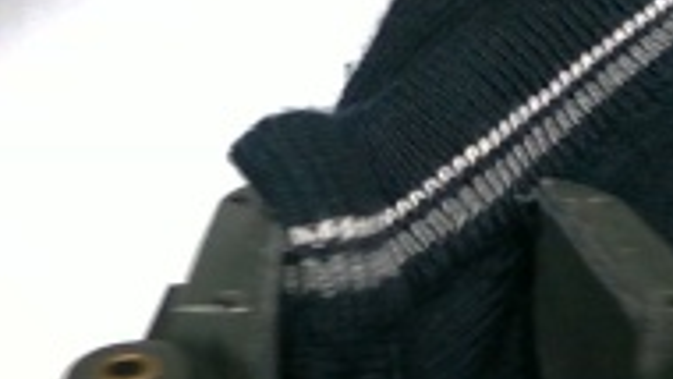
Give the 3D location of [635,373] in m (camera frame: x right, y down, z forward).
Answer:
(0.027, 0.017, 0.069)

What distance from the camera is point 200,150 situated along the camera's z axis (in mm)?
122

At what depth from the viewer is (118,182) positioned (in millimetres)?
119

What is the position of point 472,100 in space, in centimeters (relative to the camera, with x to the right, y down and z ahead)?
(1.8, -1.2, 10.0)

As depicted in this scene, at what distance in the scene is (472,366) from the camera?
0.091 metres

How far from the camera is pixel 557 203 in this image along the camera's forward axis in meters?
0.092

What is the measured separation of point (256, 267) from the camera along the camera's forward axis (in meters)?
0.080

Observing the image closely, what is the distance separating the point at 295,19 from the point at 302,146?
0.145 feet

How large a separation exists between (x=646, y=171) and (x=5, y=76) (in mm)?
101

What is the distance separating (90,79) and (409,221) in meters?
0.064

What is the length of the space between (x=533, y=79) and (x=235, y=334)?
5.3cm

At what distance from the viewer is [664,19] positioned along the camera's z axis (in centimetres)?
10.7

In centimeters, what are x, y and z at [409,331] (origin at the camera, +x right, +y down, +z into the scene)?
(0.9, 1.7, 9.1)

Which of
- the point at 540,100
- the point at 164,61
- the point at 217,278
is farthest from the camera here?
the point at 164,61

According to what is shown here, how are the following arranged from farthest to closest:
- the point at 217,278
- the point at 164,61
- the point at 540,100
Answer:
the point at 164,61 → the point at 540,100 → the point at 217,278

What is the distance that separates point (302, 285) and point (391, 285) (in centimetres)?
1.0

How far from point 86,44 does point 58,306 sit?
0.151ft

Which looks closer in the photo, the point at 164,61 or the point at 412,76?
the point at 412,76

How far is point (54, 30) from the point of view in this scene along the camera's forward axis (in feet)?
0.431

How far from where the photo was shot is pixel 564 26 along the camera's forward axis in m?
0.103

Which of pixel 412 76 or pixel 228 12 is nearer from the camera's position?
pixel 412 76

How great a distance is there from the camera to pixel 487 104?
0.326ft

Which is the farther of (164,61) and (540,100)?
(164,61)
